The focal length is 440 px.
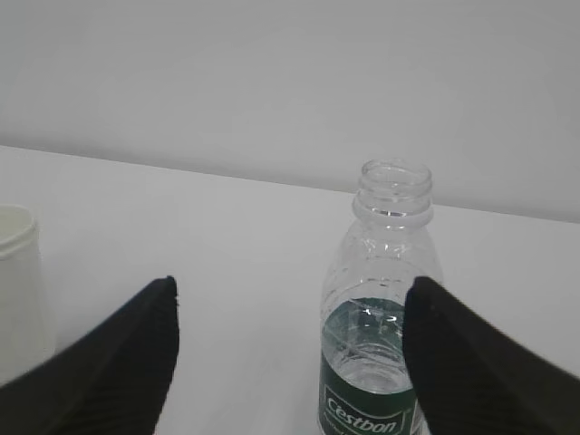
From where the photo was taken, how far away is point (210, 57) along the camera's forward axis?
50.7cm

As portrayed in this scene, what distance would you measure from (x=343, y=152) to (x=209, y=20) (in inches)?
8.17

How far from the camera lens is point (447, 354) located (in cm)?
9.2

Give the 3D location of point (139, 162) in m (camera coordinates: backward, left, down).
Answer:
(-0.620, 0.212, -0.054)

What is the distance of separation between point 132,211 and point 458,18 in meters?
0.379

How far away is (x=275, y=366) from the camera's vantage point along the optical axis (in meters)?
0.305

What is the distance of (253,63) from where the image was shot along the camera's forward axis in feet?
1.628

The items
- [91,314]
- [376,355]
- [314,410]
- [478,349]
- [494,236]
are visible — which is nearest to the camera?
[478,349]

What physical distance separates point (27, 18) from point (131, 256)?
0.356 m

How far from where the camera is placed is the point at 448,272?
0.392 meters

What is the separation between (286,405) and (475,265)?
0.218m

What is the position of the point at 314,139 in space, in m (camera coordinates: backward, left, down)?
(-0.521, -0.027, -0.073)

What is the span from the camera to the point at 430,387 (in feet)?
0.326

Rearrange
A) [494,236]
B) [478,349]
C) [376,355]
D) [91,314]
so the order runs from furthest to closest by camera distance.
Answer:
[494,236] > [91,314] > [376,355] > [478,349]

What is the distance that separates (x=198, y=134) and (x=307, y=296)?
29.1 centimetres

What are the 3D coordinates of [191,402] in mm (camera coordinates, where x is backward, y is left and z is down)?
(-281, 63, 127)

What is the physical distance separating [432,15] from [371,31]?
0.058m

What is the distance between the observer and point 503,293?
368mm

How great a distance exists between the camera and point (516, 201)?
1.604 feet

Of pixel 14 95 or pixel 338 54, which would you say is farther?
pixel 14 95

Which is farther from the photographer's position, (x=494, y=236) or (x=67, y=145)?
(x=67, y=145)

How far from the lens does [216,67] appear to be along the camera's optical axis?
0.512 m

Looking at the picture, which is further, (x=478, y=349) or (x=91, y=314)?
(x=91, y=314)
